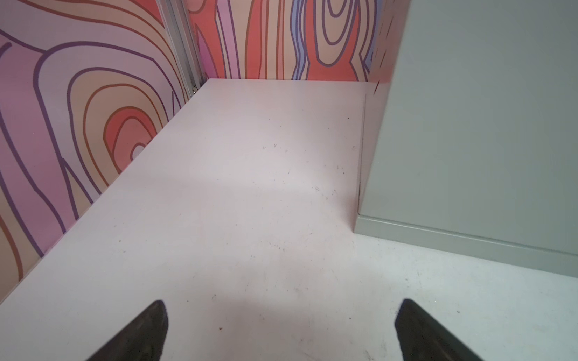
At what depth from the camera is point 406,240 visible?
189 mm

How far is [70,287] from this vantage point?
7.11 inches

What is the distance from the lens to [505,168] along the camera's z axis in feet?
0.43

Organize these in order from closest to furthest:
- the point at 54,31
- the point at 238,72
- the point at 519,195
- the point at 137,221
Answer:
the point at 519,195, the point at 137,221, the point at 54,31, the point at 238,72

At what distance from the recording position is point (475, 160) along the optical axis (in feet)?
0.43

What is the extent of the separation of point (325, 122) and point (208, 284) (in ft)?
0.78

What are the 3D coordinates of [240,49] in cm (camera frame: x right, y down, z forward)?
(-9.4, -23.4, 44.6)

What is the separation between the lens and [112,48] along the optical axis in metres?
0.32

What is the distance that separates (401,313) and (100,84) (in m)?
0.40

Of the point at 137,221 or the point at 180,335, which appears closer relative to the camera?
the point at 180,335

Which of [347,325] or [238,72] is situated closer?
[347,325]

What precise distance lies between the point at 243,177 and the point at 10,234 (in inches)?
9.33

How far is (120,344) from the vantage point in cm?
6.9

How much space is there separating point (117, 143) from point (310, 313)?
1.131 ft

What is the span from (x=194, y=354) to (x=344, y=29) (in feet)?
1.48

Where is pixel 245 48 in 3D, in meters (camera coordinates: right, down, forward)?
(-0.082, -0.233, 0.443)

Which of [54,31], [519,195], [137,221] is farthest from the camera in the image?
[54,31]

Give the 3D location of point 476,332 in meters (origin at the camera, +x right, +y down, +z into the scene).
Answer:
(0.117, 0.089, 0.150)

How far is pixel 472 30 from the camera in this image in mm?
99

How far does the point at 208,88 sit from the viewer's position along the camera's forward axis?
1.371ft

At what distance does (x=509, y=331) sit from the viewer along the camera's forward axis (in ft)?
0.49

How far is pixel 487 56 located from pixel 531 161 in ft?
0.20

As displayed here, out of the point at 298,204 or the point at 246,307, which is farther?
the point at 298,204
